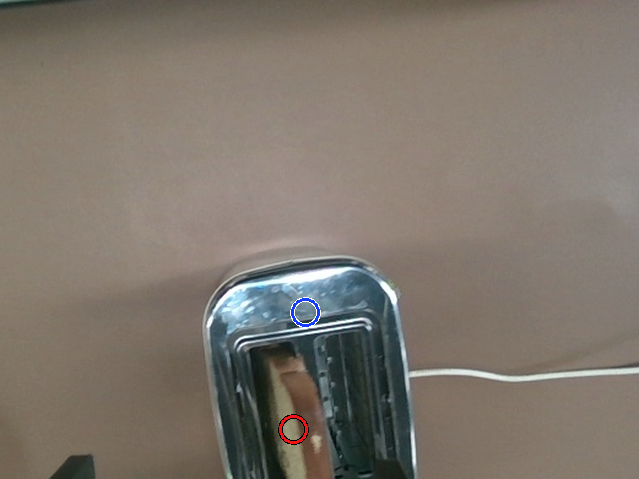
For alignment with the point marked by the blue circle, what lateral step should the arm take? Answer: 3.9 cm right
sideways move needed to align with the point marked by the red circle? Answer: 2.8 cm right
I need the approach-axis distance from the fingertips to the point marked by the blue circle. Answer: 20.0 cm
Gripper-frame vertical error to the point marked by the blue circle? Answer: 2.4 cm up
